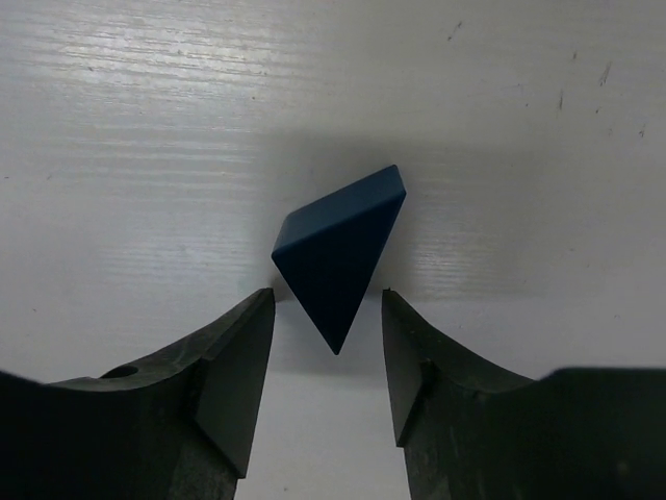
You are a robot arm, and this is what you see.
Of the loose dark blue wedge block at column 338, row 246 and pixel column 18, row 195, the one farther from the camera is pixel column 18, row 195.
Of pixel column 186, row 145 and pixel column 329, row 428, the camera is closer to pixel column 186, row 145.
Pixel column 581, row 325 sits 157mm from the camera.
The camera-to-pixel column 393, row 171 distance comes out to 125mm.
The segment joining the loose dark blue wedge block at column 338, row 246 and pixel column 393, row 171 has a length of 31mm.
